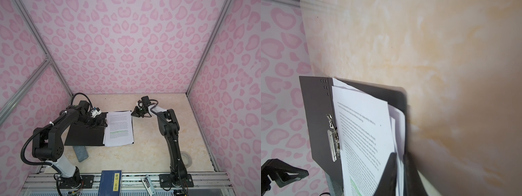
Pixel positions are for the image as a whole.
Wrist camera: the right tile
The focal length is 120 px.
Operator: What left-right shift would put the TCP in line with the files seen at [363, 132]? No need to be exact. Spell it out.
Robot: Five centimetres left.
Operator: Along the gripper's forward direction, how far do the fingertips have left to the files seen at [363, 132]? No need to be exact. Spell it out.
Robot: Five centimetres.
